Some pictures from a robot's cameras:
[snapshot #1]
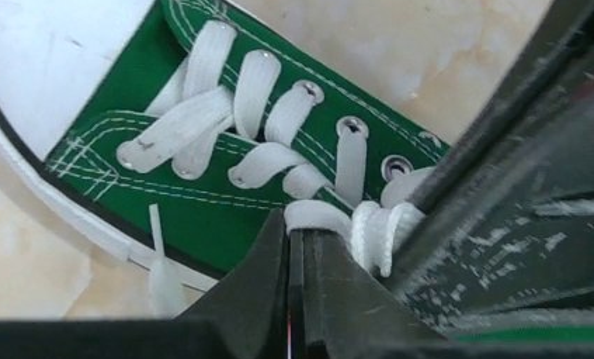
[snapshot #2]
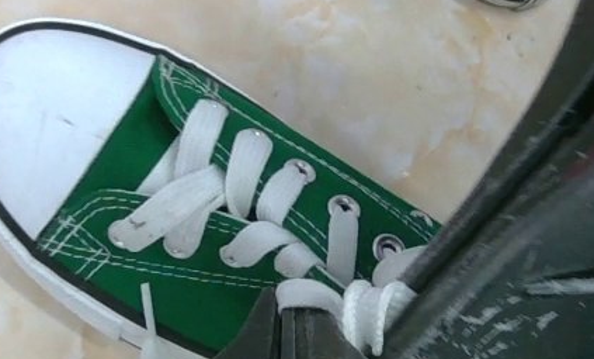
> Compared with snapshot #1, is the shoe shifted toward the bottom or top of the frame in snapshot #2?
bottom
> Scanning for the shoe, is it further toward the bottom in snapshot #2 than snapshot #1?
yes
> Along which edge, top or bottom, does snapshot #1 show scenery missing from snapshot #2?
bottom
